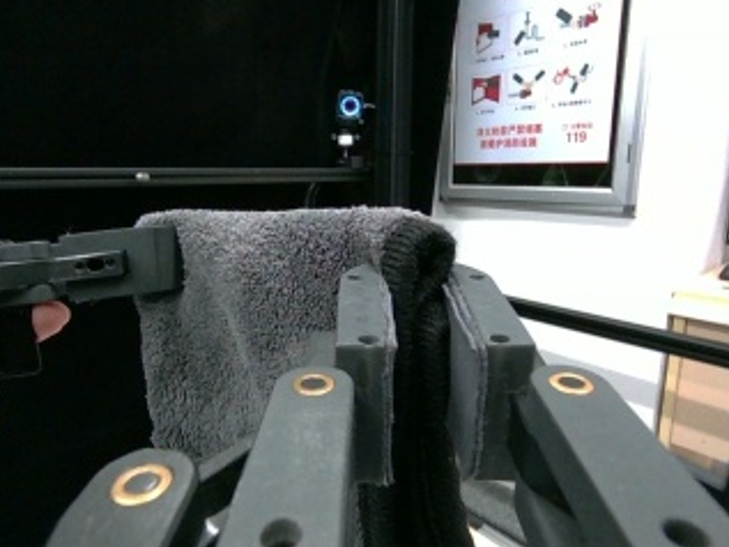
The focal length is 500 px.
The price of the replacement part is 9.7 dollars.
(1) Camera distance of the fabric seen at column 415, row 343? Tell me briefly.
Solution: The depth is 10 centimetres.
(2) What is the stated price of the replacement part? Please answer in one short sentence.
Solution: The price of the replacement part is 9.7 dollars.
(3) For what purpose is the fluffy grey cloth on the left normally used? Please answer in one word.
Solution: Drying
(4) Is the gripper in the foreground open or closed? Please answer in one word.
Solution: Closed
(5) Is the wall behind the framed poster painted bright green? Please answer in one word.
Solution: No
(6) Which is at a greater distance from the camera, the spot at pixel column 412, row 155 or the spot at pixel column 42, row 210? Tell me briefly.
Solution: The spot at pixel column 412, row 155 is more distant.
